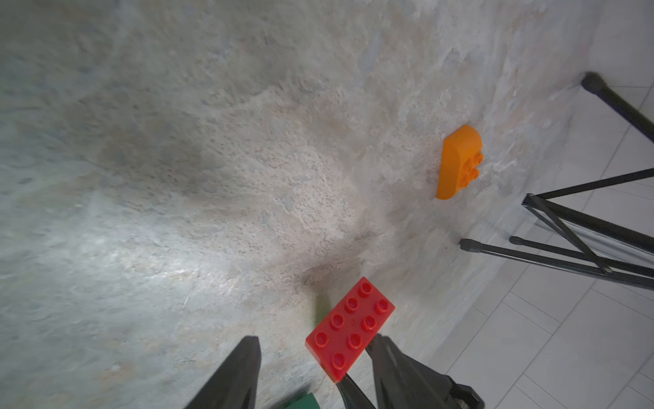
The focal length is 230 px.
Does the orange brick lie left or right of the jaws?
Answer:
right
In the wrist-mounted camera's picture, how far above or below the tool's aim does the orange brick appear in centimeters?
Answer:
3.5 up
Would the orange brick remain out ahead of the end effector after it moves 30 centimetres forward?
Answer:
No.
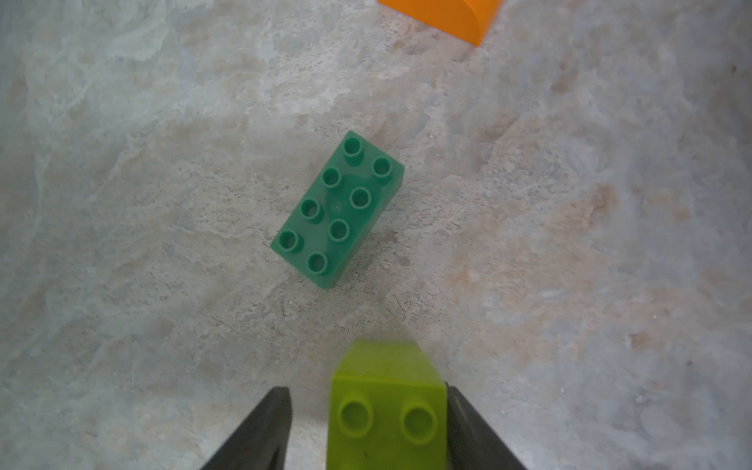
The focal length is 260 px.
Does the dark green brick at column 337, row 210 lie left or right of the jaws?
Answer:
left
In the wrist-mounted camera's picture, how far above or below the tool's aim does the dark green brick at column 337, row 210 appear in centimeters?
Answer:
5.1 up
Would the dark green brick at column 337, row 210 remain out ahead of the end effector after it moves 3 centimetres forward?
Answer:
Yes.
